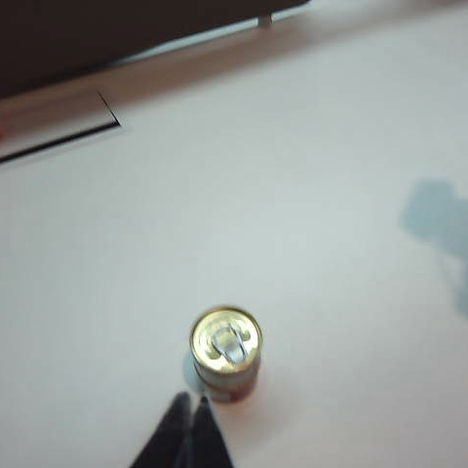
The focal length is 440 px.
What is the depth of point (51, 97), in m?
0.641
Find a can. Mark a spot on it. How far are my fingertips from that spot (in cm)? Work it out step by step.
Where the fingertips would meet: at (193, 412), depth ≈ 9.5 cm
Can: at (226, 336), depth ≈ 32.8 cm
Ahead = object depth − fingertip depth = 32.8 − 9.5 = 23.3 cm
Right of the fingertips ≈ 0.2 cm
Down from the fingertips ≈ 3.8 cm
Straight-line distance = √(ahead² + right² + down²) = √(23.3² + 0.2² + 3.8²) = 23.6 cm
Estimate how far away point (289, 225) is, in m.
0.492
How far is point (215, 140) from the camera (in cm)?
58.2
